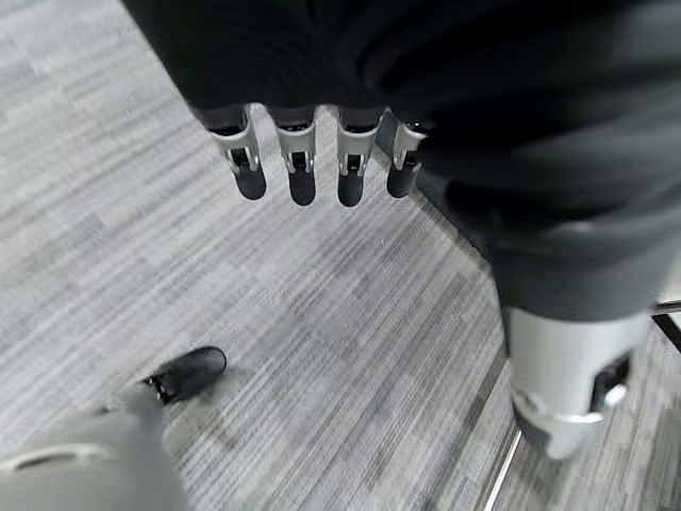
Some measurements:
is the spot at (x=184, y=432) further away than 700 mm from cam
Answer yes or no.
no
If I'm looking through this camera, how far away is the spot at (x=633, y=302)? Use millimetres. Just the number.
68
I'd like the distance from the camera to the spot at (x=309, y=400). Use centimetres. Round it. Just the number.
63
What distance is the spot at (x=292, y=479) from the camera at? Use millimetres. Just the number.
582
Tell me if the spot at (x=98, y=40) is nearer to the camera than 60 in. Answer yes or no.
yes
